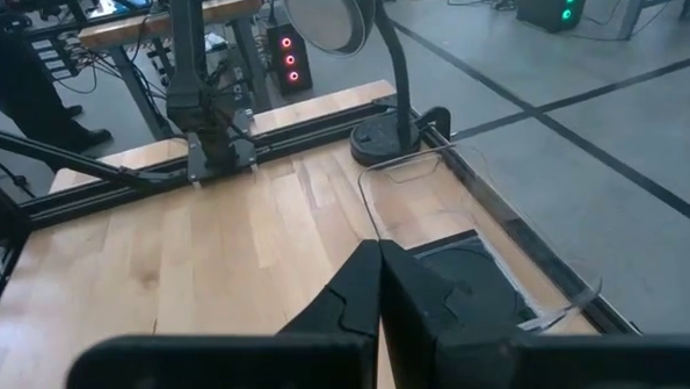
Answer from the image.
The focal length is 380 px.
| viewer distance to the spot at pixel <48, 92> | 7.3 feet |
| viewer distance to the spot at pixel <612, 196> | 5.6 feet |
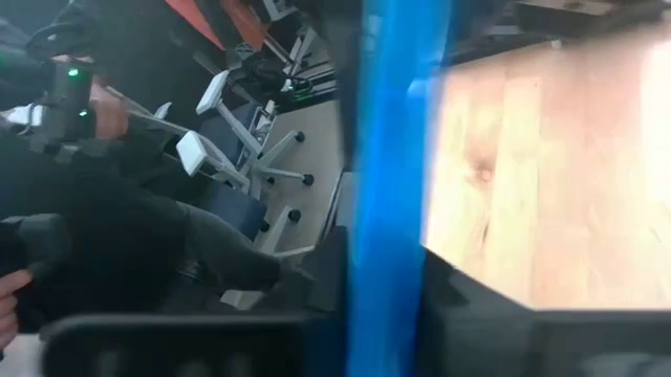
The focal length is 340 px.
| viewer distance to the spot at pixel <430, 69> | 0.2 feet |
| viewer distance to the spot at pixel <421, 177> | 0.2 feet |
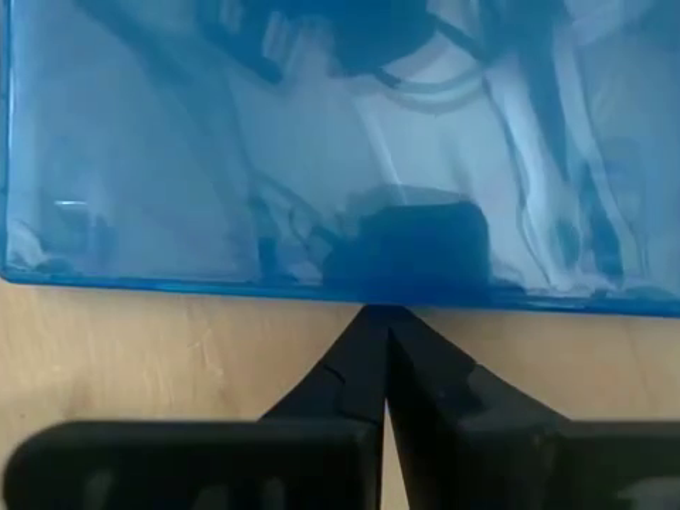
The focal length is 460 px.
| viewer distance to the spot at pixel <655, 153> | 0.3 feet |
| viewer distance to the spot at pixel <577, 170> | 0.3 feet |
